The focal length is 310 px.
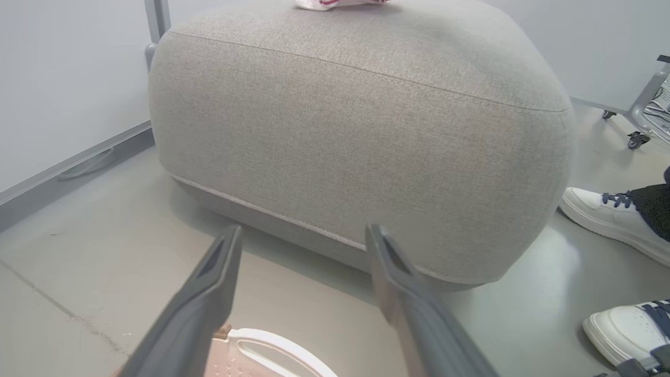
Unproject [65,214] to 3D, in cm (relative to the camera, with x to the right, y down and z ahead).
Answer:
(-50.9, 4.9, 53.2)

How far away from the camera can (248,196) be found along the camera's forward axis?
1.482 ft

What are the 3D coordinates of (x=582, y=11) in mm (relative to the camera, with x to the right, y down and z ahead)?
(854, -613, 1101)

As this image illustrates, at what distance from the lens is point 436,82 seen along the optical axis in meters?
0.32

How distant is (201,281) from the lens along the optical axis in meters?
0.08

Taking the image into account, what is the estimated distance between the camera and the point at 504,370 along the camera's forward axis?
44.0 cm

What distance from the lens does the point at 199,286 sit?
0.252 ft

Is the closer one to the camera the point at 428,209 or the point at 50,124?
the point at 428,209

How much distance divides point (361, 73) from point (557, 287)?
1.765 feet

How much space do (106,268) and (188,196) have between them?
204mm

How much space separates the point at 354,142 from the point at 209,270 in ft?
0.91

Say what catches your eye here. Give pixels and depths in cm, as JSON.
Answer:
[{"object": "seat", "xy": [346, 109], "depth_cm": 33.5}, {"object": "wheeled metal stand", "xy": [635, 140], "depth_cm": 115.8}]

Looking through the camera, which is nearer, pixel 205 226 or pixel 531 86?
pixel 531 86

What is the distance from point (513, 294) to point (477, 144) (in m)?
0.37

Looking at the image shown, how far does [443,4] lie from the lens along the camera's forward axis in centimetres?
54.6

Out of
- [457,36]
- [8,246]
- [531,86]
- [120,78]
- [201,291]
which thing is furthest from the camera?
[120,78]

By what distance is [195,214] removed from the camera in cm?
59.0

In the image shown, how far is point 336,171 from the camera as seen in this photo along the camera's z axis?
37.0 cm
